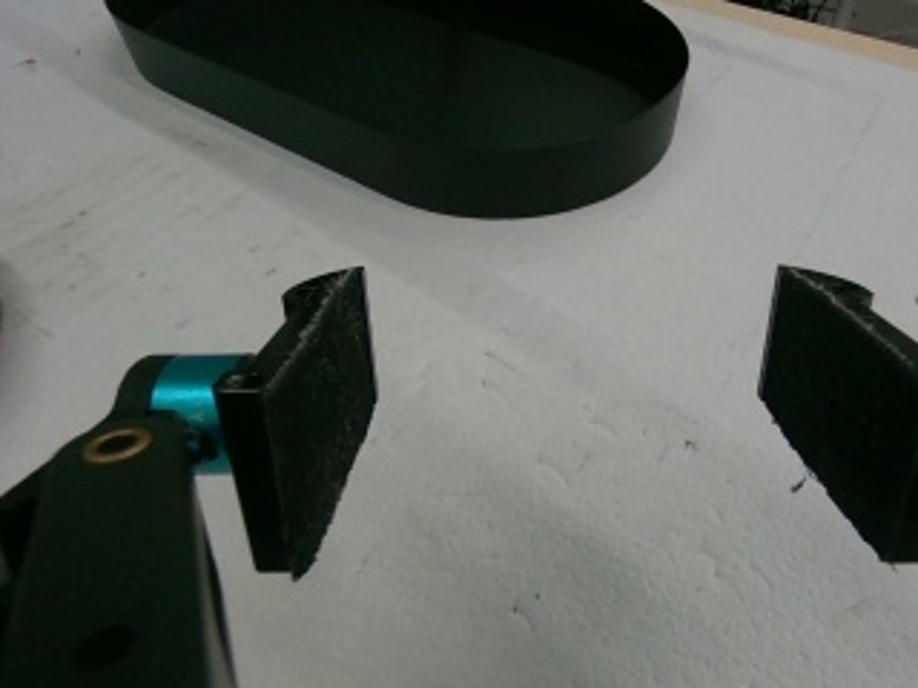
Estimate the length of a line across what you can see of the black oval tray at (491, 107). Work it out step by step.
True size: about 19.8 cm
Edge pixels: (210, 108), (675, 108)
Apparent size = 675 - 210 = 465 px
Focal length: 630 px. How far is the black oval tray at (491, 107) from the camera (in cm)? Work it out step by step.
Distance from the camera = focal length * true size / apparent size = 630 * 19.8 / 465 = 26.8 cm
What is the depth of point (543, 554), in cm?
14.9
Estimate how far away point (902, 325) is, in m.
0.20
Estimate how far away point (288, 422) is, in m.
0.08
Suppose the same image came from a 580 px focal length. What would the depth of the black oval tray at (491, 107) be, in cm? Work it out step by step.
Distance from the camera = focal length * true size / apparent size = 580 * 19.8 / 465 = 24.7 cm
